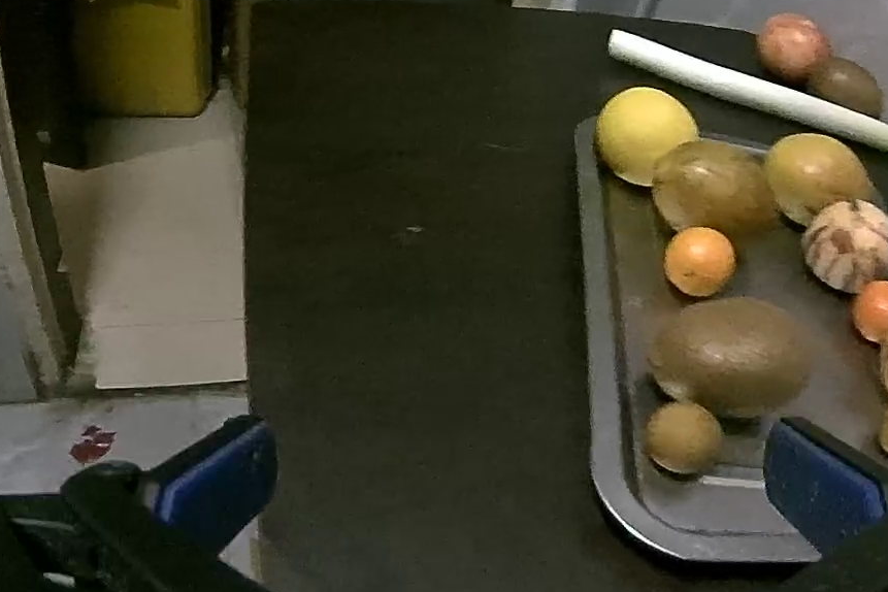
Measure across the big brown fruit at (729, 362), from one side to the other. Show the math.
True size ~ 5.0 cm
Edge pixels: (729, 297), (729, 418)
Apparent size = 418 - 297 = 121 px
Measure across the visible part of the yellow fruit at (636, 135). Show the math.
True size ~ 5.7 cm
Edge pixels: (606, 166), (674, 97)
Apparent size = sqrt((674 - 606)**2 + (166 - 97)**2) = 97 px
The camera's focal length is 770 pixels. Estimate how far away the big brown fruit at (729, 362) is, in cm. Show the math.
Distance = focal length * true size / apparent size = 770 * 5.0 / 121 = 31.8 cm
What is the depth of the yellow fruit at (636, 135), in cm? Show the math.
Distance = focal length * true size / apparent size = 770 * 5.7 / 97 = 45.2 cm
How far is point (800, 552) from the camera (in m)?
0.255
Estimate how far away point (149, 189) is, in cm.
152.8
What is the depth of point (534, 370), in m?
0.328
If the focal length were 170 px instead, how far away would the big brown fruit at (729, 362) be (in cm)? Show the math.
Distance = focal length * true size / apparent size = 170 * 5.0 / 121 = 7.0 cm
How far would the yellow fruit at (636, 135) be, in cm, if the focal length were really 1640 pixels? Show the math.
Distance = focal length * true size / apparent size = 1640 * 5.7 / 97 = 96.4 cm
